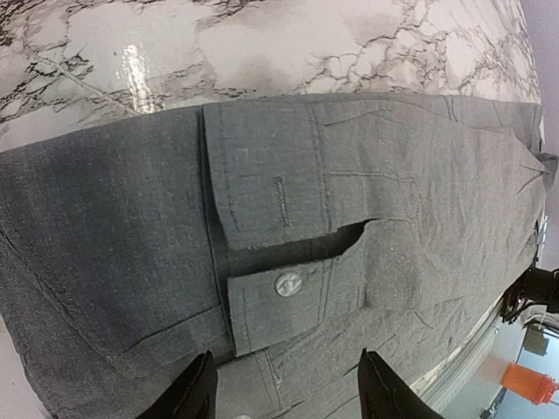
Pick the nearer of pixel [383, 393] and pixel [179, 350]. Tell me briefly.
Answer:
Should be pixel [383, 393].
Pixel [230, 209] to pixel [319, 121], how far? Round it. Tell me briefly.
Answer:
It comes to 0.06 m.
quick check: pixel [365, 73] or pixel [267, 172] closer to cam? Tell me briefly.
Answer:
I'd say pixel [267, 172].
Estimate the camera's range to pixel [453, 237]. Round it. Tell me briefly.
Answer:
0.21 m from the camera.
